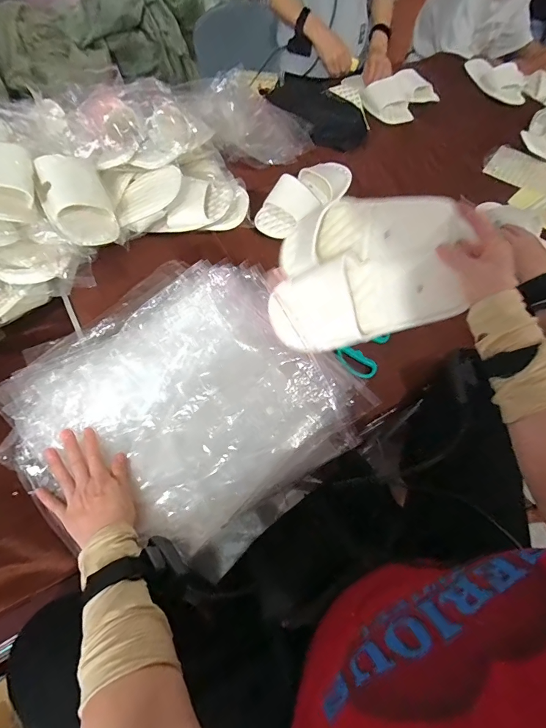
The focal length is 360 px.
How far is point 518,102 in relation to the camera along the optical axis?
43.72 inches

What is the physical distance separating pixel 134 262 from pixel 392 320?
0.514 meters

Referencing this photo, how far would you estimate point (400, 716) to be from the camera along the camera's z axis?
198mm

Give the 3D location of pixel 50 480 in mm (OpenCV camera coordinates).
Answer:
(-303, 160, 493)

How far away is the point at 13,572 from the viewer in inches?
17.52

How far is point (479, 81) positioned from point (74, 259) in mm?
1340

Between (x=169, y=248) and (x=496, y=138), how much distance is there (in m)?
0.924

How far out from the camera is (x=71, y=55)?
162.3 centimetres

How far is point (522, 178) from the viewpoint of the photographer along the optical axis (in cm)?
92.4

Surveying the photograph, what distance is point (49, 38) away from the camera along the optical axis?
1639mm

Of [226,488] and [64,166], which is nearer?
[226,488]

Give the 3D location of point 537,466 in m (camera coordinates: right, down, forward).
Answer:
(0.275, 0.107, 0.376)

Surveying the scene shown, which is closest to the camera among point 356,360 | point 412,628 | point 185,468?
point 412,628

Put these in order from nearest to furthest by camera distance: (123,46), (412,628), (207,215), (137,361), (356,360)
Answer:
(412,628), (137,361), (356,360), (207,215), (123,46)

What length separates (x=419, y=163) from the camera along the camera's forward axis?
95.0 centimetres

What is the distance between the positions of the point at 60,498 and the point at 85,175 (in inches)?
20.25

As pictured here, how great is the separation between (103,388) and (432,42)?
1946 millimetres

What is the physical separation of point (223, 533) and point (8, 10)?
2.404m

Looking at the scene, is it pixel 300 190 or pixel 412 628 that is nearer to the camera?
pixel 412 628

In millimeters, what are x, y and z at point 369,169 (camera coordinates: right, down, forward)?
(253, -511, 949)

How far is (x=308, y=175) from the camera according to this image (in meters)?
0.805

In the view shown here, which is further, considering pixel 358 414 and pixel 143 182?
pixel 143 182

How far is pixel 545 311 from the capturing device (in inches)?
26.54
